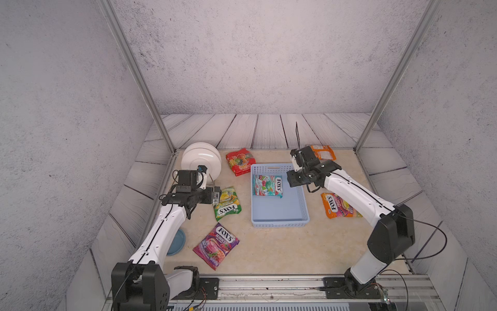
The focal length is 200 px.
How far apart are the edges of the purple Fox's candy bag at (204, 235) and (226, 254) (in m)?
0.125
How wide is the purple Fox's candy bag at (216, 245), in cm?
16.0
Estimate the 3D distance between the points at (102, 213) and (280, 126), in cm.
91.3
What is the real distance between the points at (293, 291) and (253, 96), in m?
0.881
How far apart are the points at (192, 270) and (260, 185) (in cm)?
50.9
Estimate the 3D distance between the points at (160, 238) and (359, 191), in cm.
51.5
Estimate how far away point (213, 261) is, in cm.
79.4
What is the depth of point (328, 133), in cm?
118.2
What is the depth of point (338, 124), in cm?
113.6
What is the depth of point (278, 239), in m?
0.878
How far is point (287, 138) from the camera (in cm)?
120.6
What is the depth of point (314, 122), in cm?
112.1
